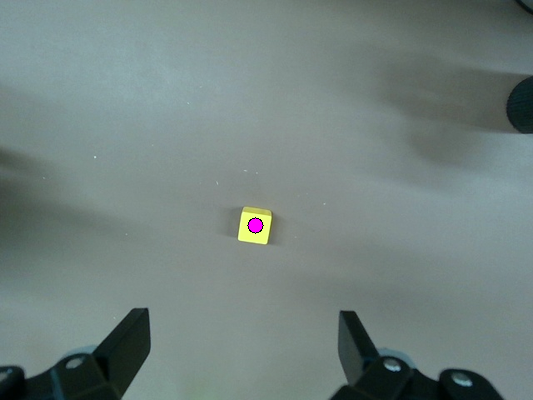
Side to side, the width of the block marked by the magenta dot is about 0.052 meters.
